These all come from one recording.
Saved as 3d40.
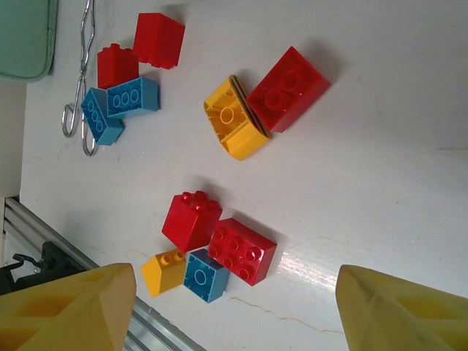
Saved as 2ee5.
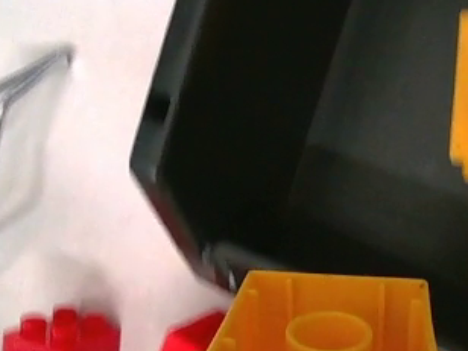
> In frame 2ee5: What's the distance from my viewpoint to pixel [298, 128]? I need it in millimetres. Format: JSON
{"value_mm": 197}
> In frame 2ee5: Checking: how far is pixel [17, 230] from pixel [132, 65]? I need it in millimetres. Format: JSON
{"value_mm": 96}
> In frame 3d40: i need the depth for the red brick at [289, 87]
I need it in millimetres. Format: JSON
{"value_mm": 193}
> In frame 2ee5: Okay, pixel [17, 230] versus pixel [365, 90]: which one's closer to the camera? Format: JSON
{"value": "pixel [365, 90]"}
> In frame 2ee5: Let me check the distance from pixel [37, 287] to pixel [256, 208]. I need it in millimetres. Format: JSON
{"value_mm": 133}
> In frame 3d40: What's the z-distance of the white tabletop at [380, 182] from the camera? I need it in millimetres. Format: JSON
{"value_mm": 180}
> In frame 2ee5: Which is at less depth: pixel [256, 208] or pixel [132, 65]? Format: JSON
{"value": "pixel [256, 208]"}
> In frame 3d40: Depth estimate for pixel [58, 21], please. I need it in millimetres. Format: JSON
{"value_mm": 437}
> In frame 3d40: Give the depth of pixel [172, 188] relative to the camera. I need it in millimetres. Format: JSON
{"value_mm": 293}
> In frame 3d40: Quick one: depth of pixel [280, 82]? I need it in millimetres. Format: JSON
{"value_mm": 196}
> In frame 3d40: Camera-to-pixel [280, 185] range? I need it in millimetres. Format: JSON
{"value_mm": 220}
